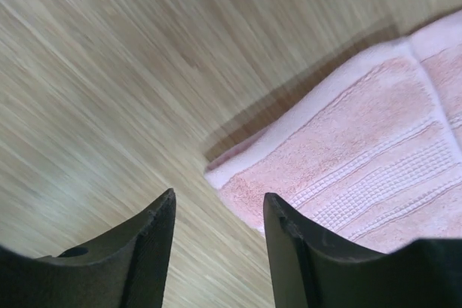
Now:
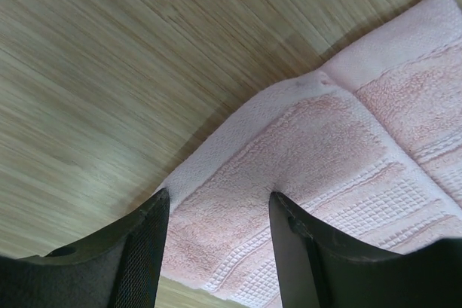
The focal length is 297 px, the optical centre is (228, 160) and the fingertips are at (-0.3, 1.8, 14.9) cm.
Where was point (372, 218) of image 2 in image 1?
[409, 174]
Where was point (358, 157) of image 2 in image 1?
[415, 109]
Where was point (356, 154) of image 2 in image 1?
[414, 107]
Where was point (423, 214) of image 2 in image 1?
[446, 175]
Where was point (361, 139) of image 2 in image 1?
[419, 96]
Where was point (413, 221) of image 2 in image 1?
[437, 183]
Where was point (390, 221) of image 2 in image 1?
[421, 180]
